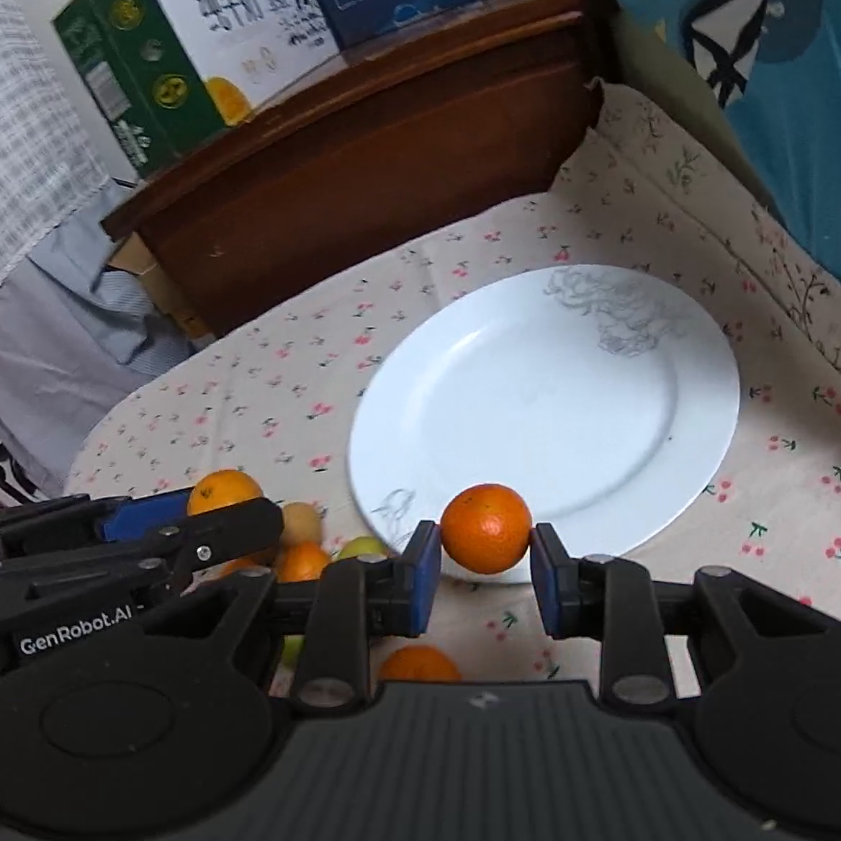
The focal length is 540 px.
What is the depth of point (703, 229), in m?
0.27
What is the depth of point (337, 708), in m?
0.05
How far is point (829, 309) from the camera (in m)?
0.18
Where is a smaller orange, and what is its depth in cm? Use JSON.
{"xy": [487, 528], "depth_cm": 14.2}
